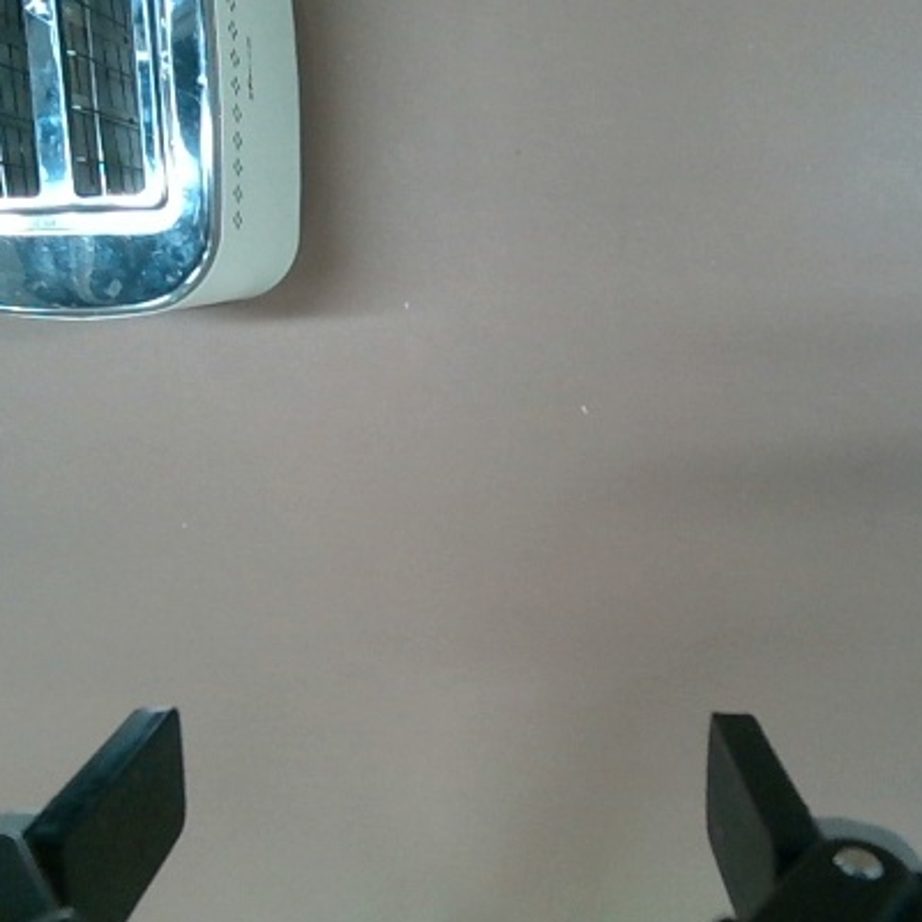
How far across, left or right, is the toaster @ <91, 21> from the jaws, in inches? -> Left 7.6 in.
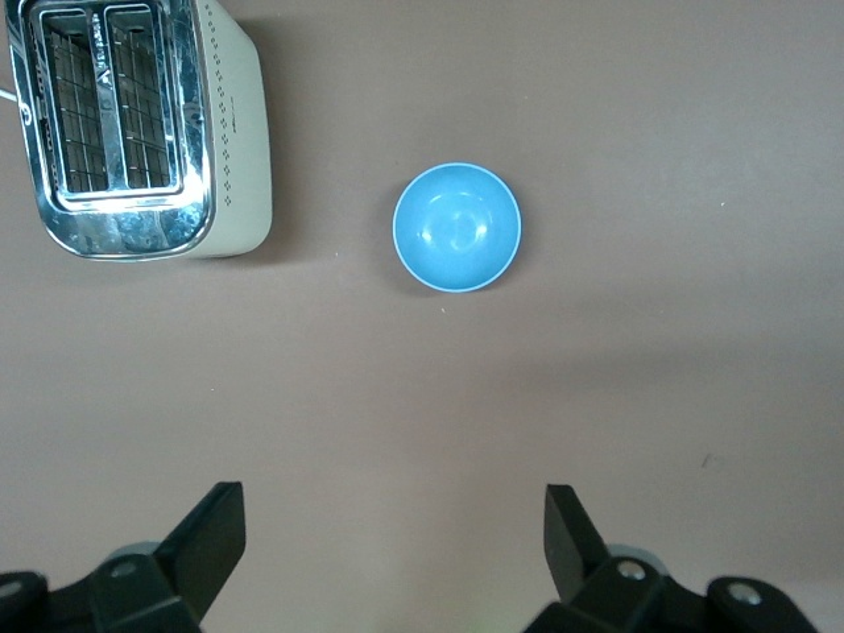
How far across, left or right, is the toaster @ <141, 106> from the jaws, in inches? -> Left 9.3 in.
